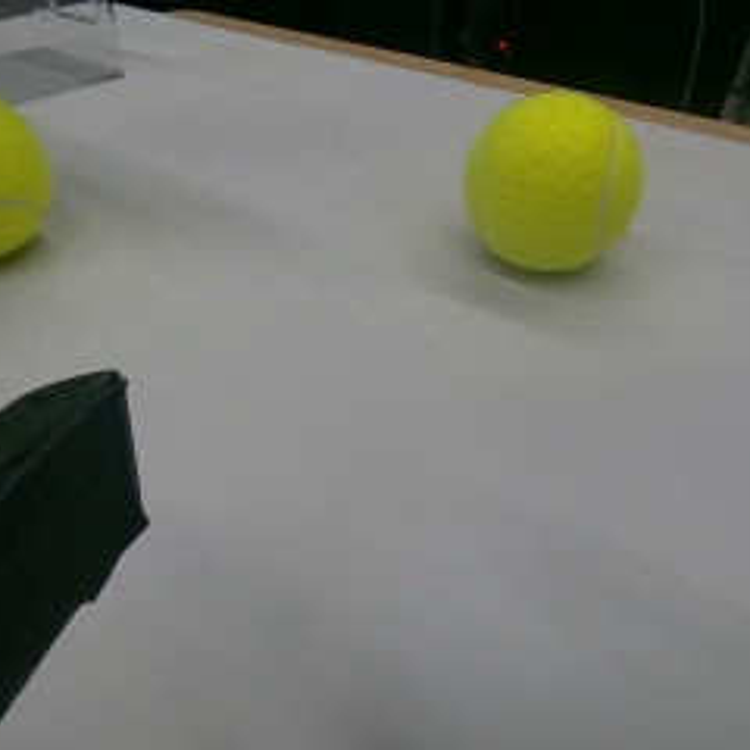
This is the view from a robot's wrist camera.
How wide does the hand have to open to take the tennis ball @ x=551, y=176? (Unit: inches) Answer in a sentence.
To grasp the tennis ball @ x=551, y=176, the gripper must open about 2.5 in.
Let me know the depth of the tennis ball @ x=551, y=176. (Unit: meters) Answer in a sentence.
The camera sees the tennis ball @ x=551, y=176 at a depth of 0.229 m.
